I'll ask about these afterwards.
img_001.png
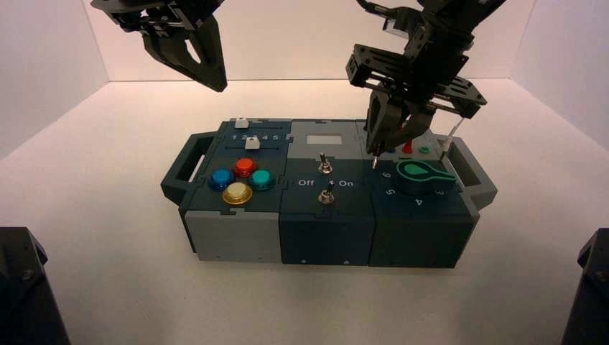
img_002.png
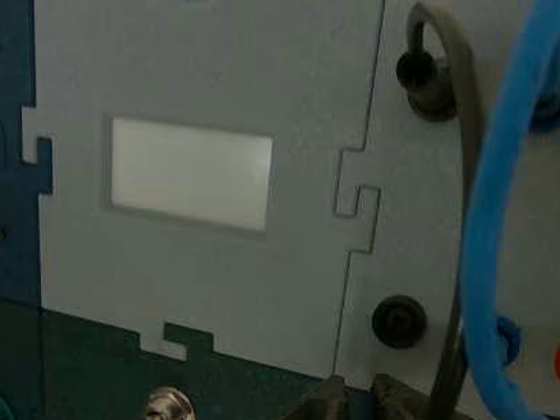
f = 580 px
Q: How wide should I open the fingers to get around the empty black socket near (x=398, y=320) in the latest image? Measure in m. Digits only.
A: 0.014
